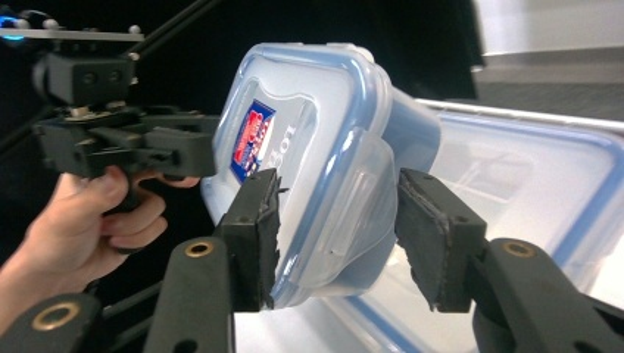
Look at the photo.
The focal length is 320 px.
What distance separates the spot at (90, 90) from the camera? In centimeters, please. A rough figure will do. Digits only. 21
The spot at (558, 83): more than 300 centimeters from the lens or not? No
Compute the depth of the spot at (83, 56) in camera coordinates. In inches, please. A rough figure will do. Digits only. 8
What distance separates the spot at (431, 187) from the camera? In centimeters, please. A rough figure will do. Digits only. 9
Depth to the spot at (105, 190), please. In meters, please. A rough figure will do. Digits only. 0.20
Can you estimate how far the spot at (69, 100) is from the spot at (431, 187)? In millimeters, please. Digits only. 223
